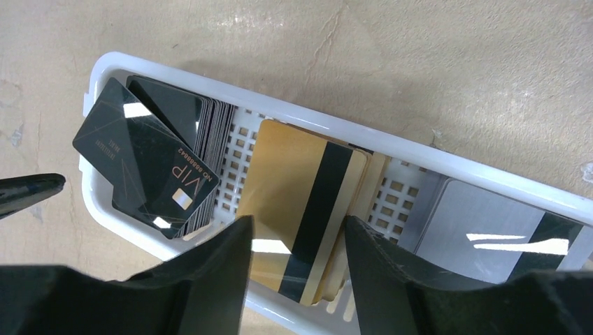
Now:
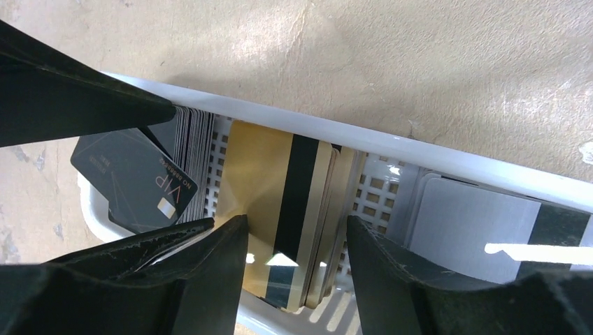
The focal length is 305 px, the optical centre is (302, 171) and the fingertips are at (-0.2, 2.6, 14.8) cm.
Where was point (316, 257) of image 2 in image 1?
[335, 253]
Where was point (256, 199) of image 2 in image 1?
[282, 195]
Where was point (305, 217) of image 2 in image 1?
[332, 214]
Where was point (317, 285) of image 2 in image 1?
[334, 279]
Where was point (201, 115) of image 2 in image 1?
[223, 107]
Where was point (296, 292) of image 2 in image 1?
[311, 286]
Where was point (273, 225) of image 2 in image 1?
[296, 220]
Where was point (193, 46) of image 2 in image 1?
[212, 32]
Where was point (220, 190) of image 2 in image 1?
[241, 184]
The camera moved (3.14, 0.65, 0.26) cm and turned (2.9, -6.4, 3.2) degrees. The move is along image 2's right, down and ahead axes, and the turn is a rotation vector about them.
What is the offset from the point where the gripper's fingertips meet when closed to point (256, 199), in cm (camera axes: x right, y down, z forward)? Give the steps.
Same point in image 1: (282, 195)
Lens distortion: small
Without the rotation = (282, 195) rotated by (-2.9, 6.4, -3.2) degrees = (318, 211)
Parallax in x = 318 - 256 = 62 px
Pixels from centre = 318 - 302 = 16 px
Depth = (focal length * move right - pixels from centre * move ahead) / parallax = (305 * 3.14 - 16 * 0.26) / 62 = (957.7 - 4.16) / 62 = 953.54 / 62 = 15.4 cm
Right of the camera = (x - centre x) * depth / focal length = (256 - 302) * 15.4 / 305 = -2.3 cm
Down from the camera = (y - centre y) * depth / focal length = (199 - 171) * 15.4 / 305 = 1.4 cm
From the fingertips = (right, down, depth) - fingertips = (-2.3, 1.4, 15.4) - (-0.2, 2.6, 14.8) = (-2.1, -1.2, 0.6) cm
Between the fingers? maybe
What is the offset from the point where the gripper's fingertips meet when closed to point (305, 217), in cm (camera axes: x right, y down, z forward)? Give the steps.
Same point in image 1: (332, 214)
Lens distortion: small
Without the rotation = (332, 214) rotated by (-2.9, 6.4, -3.2) degrees = (370, 228)
Parallax in x = 370 - 305 = 65 px
Pixels from centre = 370 - 302 = 68 px
Depth = (focal length * move right - pixels from centre * move ahead) / parallax = (305 * 3.14 - 68 * 0.26) / 65 = (957.7 - 17.68) / 65 = 940.02 / 65 = 14.5 cm
Right of the camera = (x - centre x) * depth / focal length = (305 - 302) * 14.5 / 305 = 0.1 cm
Down from the camera = (y - centre y) * depth / focal length = (217 - 171) * 14.5 / 305 = 2.2 cm
From the fingertips = (right, down, depth) - fingertips = (0.1, 2.2, 14.5) - (-0.2, 2.6, 14.8) = (0.3, -0.4, -0.3) cm
Between the fingers? yes
